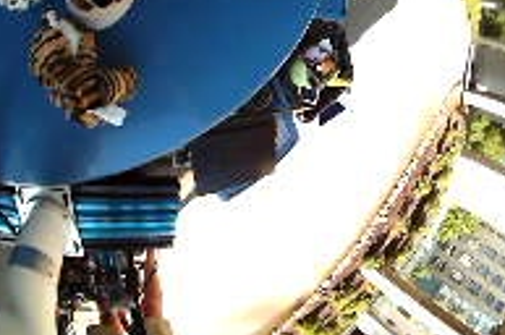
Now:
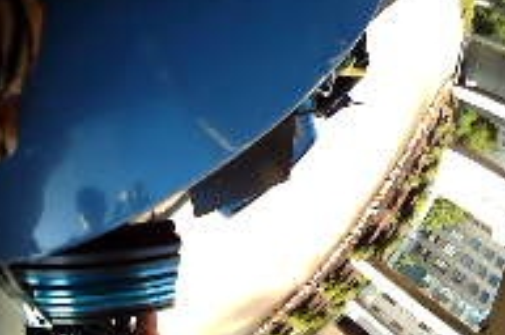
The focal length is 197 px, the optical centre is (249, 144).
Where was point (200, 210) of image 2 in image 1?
[200, 190]
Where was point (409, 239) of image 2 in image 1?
[424, 251]
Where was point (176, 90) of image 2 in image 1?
[176, 98]
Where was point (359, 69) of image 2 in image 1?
[345, 79]
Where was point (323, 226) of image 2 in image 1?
[329, 232]
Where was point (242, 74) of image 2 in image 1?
[203, 91]
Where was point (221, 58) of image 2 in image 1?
[194, 85]
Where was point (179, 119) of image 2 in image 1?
[177, 109]
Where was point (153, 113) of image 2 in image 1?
[167, 107]
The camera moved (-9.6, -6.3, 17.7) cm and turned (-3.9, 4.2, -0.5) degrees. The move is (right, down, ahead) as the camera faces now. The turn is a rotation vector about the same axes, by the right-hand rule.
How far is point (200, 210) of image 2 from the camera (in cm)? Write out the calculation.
In image 1: (200, 190)
Lens distortion: small
Without the rotation = (200, 190) rotated by (3.9, -4.2, 0.5) degrees = (185, 176)
Shift in y = 176 − 210 = -34 px
Pixels from centre = 176 − 144 = 32 px
Depth = (focal length × move down − pixels from centre × move ahead) / shift = (197 × (-6.3) − 32 × 17.7) / (-34) = (-1241.1 − 566.4) / (-34) = -1807.5 / (-34) = 53.2 cm
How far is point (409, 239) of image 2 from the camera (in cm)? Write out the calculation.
In image 1: (424, 251)
Lens distortion: too large to triangulate
Depth by eye ≈ 452.8 cm
